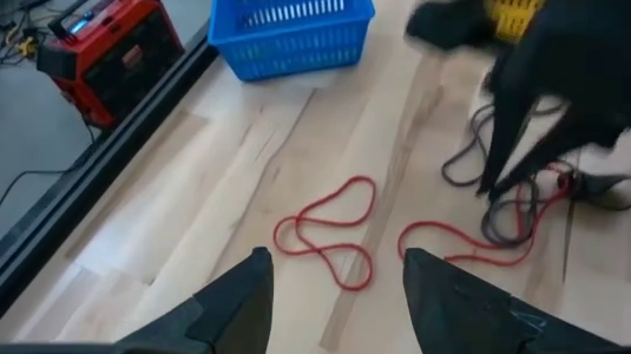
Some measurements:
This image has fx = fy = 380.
Q: gripper has to go left to reach the yellow basket at 512,6?
(1) Yes (2) No
A: 2
Q: Determine whether the blue basket at 323,8 is within 30 inches of the end-effector fingertips.
(1) Yes (2) No
A: 1
Q: How far must I push the gripper forward so the fingertips line up with the yellow basket at 512,6?
(1) 25 inches (2) 8 inches (3) 12 inches (4) 17 inches
A: 3
